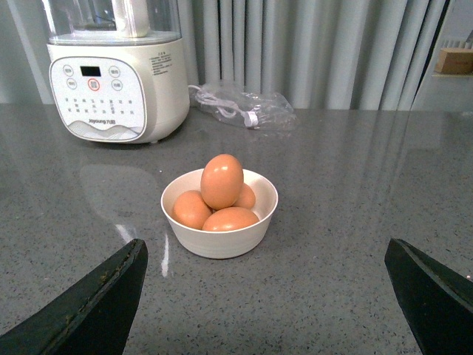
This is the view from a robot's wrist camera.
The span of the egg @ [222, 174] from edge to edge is 41 millimetres.
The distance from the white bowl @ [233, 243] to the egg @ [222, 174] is 66 millimetres.
